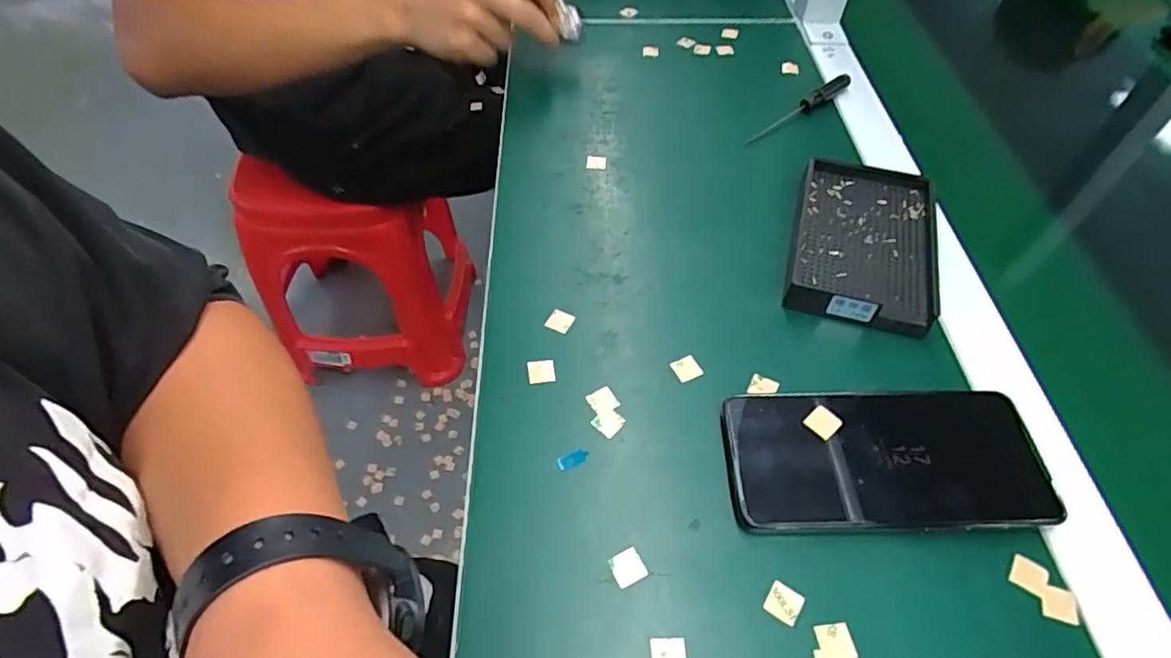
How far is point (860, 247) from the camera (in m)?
0.41
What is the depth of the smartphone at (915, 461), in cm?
32.7
